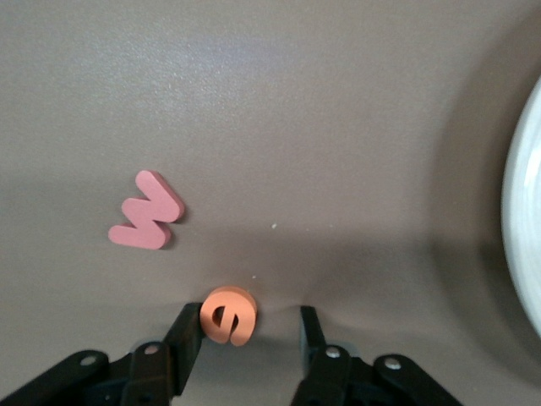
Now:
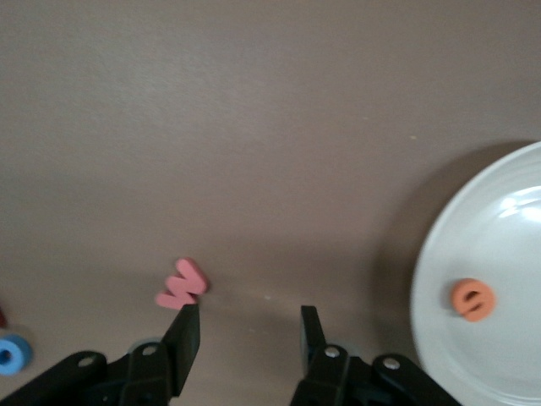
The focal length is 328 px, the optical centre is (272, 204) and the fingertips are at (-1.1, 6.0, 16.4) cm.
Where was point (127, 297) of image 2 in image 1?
[69, 234]
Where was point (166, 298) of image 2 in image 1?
[125, 231]
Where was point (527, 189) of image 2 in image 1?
out of view
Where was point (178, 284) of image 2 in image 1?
[140, 209]
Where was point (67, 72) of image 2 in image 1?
out of view
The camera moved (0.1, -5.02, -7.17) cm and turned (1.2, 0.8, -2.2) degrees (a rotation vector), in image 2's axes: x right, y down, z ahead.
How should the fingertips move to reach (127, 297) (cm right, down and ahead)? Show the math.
In image 1: (69, 234)
Lens distortion: small
Corrected for the turn = (69, 234) rotated by (-1.2, -0.8, 2.2) degrees = (61, 233)
Parallax in x = 61 - 127 = -66 px
Pixels from centre = 61 - 272 = -211 px
Depth = (focal length × move right - pixels from centre × move ahead) / parallax = (328 × 0.1 - (-211) × (-7.17)) / (-66) = (32.8 - 1512.87) / (-66) = -1480.07 / (-66) = 22.4 cm
Right of the camera = (x - centre x) × depth / focal length = (127 - 272) × 22.4 / 328 = -9.9 cm
Down from the camera = (y - centre y) × depth / focal length = (297 - 204) × 22.4 / 328 = 6.4 cm
From the fingertips = (right, down, depth) - fingertips = (-9.9, 6.4, 22.4) - (-1.1, 6.0, 16.4) = (-8.8, 0.4, 6.0) cm
Between the fingers? no
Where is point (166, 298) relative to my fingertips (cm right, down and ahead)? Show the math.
In image 1: (125, 231)
Lens distortion: small
Corrected for the turn = (125, 231) rotated by (-1.2, -0.8, 2.2) degrees = (118, 232)
Parallax in y = 232 - 298 = -66 px
Pixels from centre = 232 - 204 = 28 px
Depth = (focal length × move down - pixels from centre × move ahead) / parallax = (328 × (-5.02) - 28 × (-7.17)) / (-66) = (-1646.56 - (-200.76)) / (-66) = -1445.8 / (-66) = 21.9 cm
Right of the camera = (x - centre x) × depth / focal length = (166 - 272) × 21.9 / 328 = -7.1 cm
Down from the camera = (y - centre y) × depth / focal length = (298 - 204) × 21.9 / 328 = 6.3 cm
From the fingertips = (right, down, depth) - fingertips = (-7.1, 6.3, 21.9) - (-1.1, 6.0, 16.4) = (-6.0, 0.3, 5.5) cm
Between the fingers? no
